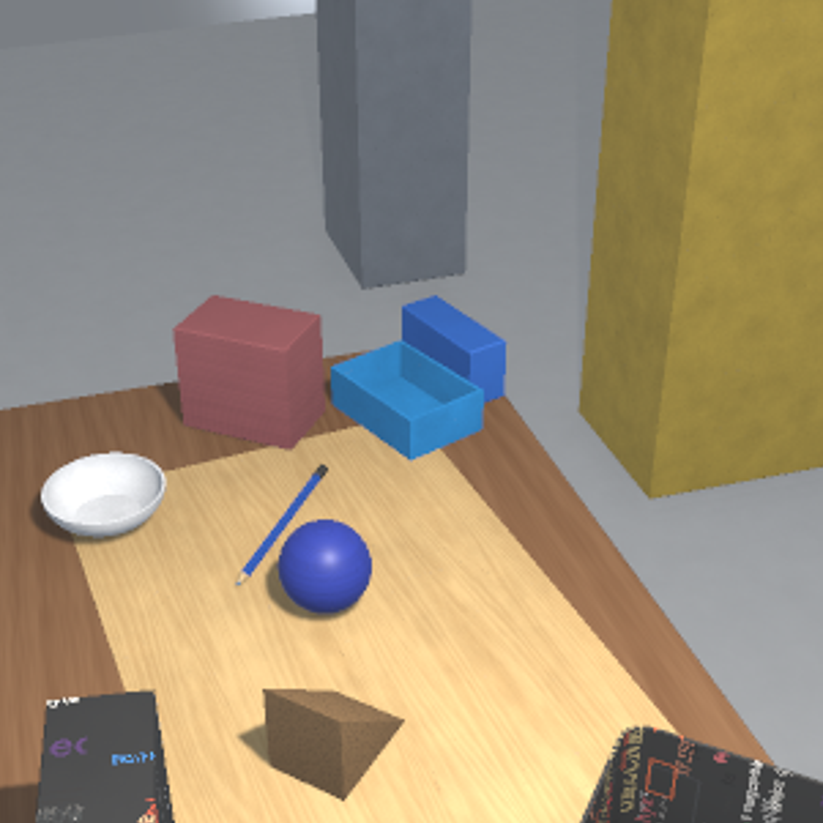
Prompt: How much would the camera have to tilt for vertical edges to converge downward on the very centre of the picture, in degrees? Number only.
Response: 58

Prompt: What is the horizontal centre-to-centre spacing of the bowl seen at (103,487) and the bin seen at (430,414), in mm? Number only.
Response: 240

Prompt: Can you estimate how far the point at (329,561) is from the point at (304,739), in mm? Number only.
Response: 126

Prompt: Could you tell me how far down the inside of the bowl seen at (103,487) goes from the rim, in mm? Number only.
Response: 22

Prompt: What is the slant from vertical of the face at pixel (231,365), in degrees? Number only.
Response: 0

